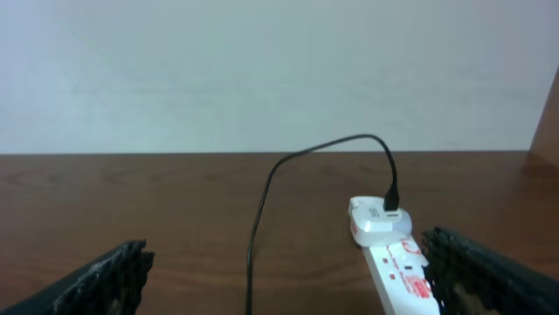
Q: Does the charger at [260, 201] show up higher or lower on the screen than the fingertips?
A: higher
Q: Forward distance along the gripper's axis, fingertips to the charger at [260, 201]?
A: about 12.3 inches
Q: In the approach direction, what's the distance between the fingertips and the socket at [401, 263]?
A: about 6.8 inches
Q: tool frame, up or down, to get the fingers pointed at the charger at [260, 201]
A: down
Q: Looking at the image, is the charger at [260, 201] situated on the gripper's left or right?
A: left
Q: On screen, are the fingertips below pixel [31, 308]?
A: no
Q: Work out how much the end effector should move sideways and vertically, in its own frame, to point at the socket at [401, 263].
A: right 5.6 inches, down 6.9 inches
